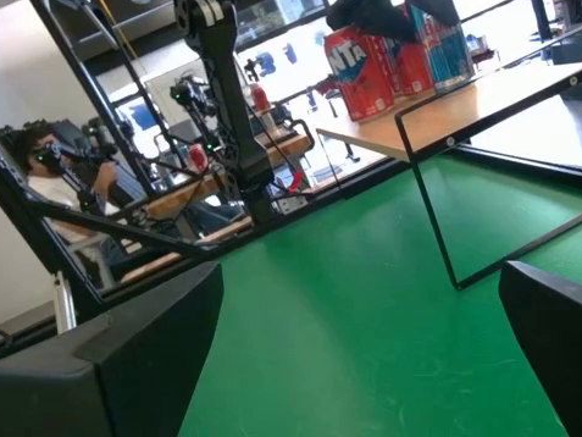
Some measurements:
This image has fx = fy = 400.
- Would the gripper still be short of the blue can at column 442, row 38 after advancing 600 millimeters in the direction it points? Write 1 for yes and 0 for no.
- 0
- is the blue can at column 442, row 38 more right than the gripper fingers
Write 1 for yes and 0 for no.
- 1
